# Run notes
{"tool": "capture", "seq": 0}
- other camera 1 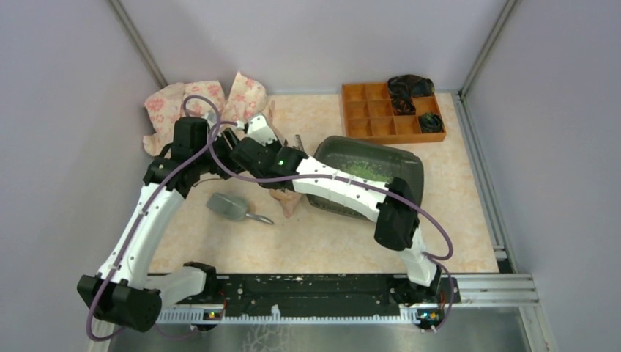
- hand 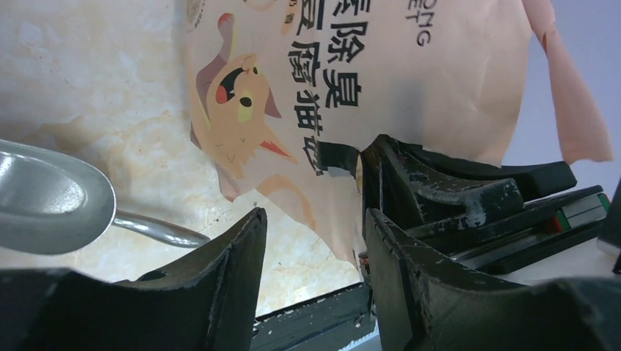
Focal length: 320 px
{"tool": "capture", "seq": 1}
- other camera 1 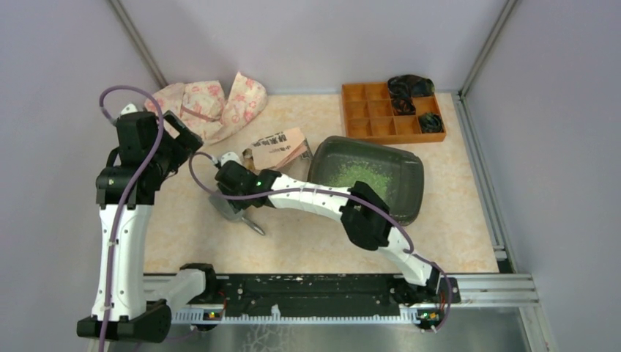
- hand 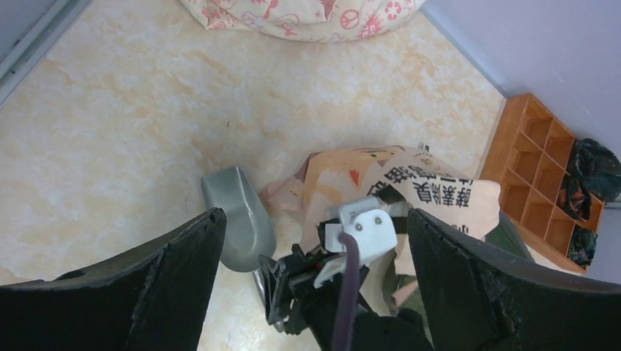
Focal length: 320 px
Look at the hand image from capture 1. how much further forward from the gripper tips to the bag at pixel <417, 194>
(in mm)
The along-axis distance from the fingertips to the bag at pixel <417, 194> works out to 116mm.
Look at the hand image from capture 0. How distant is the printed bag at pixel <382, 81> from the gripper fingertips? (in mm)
The Euclidean distance from the gripper fingertips to the printed bag at pixel <382, 81> is 79mm.
